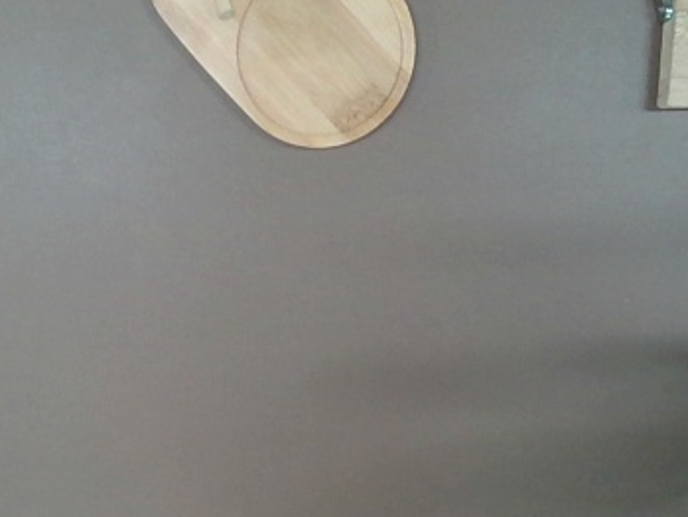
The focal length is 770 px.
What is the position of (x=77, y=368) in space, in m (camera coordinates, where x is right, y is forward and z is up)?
(-0.212, 0.587, -0.087)

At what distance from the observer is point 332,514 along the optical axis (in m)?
0.621

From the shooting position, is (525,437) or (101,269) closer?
(101,269)

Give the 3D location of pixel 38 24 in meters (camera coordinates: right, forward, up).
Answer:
(-0.224, 0.561, 0.171)

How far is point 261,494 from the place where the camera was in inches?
24.13

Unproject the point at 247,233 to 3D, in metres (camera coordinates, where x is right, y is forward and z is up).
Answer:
(-0.075, 0.591, 0.018)

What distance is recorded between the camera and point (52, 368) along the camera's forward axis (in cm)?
58.5

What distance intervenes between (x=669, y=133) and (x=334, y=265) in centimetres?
27.0

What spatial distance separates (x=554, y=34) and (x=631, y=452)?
0.336 meters

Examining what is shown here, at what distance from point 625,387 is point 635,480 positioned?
82mm

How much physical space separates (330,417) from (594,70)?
329 mm

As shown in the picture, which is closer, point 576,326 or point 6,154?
point 6,154

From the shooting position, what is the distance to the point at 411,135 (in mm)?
596

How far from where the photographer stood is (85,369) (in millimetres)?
588

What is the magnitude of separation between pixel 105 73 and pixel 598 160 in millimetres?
376

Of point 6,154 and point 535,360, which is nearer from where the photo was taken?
point 6,154

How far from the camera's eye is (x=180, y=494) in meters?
0.606

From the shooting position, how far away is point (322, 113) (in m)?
0.579

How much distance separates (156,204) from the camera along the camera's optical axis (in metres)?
0.582

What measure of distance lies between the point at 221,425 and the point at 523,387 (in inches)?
9.66

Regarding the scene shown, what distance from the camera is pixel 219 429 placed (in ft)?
1.981
